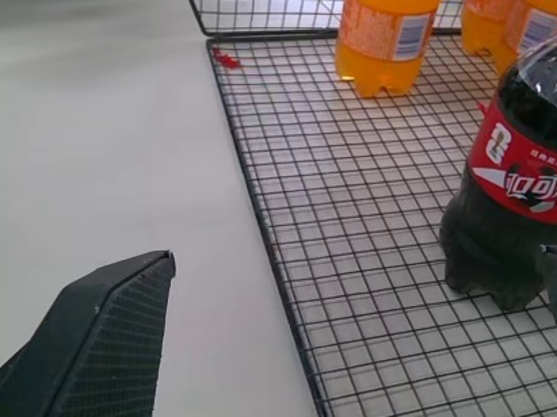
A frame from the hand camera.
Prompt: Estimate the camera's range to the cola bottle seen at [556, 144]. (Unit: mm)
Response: It's about 188mm away.

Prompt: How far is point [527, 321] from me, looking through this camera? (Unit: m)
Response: Roughly 0.250m.

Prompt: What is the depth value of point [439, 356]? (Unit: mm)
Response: 233mm from the camera.

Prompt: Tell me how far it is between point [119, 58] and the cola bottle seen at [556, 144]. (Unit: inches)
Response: It comes to 11.8in.

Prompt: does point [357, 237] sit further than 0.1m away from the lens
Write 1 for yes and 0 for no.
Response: 1

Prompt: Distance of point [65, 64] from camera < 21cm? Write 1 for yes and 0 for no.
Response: 0

